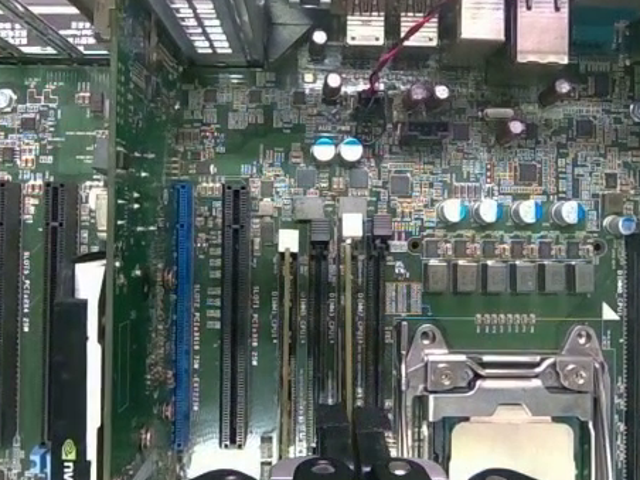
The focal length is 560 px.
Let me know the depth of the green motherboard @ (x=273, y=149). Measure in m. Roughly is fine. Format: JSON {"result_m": 0.20}
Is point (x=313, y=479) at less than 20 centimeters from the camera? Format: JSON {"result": true}
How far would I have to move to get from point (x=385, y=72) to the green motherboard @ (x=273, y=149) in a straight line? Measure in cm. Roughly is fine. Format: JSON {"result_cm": 5}
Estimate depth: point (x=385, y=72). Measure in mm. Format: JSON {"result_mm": 199}
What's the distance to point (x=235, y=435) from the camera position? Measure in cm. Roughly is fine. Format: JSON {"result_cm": 19}
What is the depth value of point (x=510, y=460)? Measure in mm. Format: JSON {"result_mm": 196}
